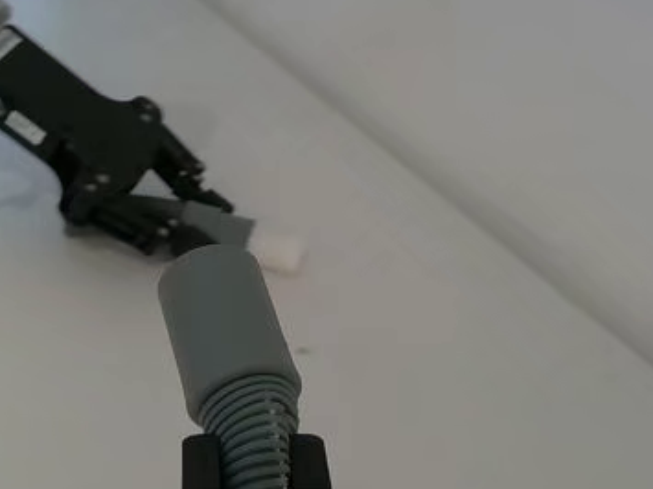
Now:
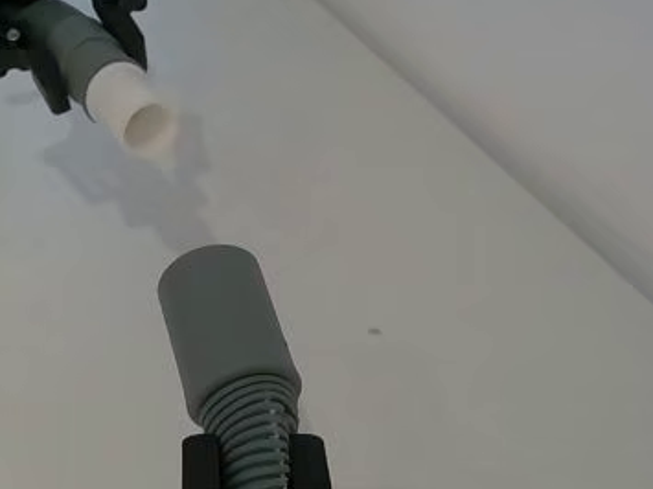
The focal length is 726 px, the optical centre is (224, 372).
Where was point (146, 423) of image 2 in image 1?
[64, 462]
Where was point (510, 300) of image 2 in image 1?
[430, 306]
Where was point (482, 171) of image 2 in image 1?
[395, 179]
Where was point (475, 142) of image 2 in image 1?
[386, 150]
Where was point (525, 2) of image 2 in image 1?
[423, 10]
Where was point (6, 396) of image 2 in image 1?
out of view
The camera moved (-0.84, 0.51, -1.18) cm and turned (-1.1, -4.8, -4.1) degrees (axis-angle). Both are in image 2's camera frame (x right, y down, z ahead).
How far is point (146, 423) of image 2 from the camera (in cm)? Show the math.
In image 1: (64, 462)
Lens distortion: small
With the camera's turn undone = (64, 462) rotated by (1.1, 4.8, 4.1) degrees = (122, 437)
Parallax in x = 122 - 146 = -24 px
Pixels from centre = 122 - 224 = -102 px
Depth = (focal length · move right - pixels from centre · move ahead) / parallax = (726 · (-0.84) - (-102) · (-1.18)) / (-24) = (-609.84 - 120.36) / (-24) = -730.2 / (-24) = 30.4 cm
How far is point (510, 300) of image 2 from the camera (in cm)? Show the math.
In image 1: (430, 306)
Lens distortion: small
With the camera's turn undone = (430, 306) rotated by (1.1, 4.8, 4.1) degrees = (503, 307)
Parallax in x = 503 - 510 = -7 px, too small to triangulate
Depth by eye ≈ 38.6 cm
